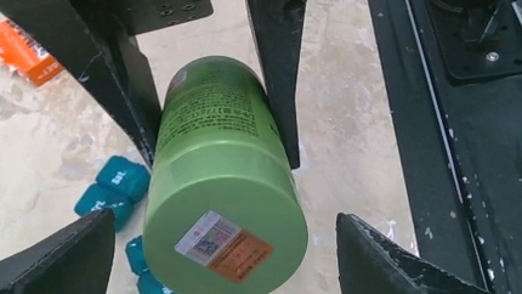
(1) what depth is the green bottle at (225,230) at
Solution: 0.136 m
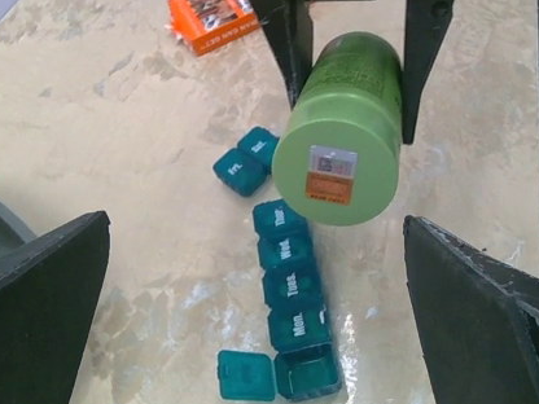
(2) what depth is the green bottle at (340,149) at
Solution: 0.190 m
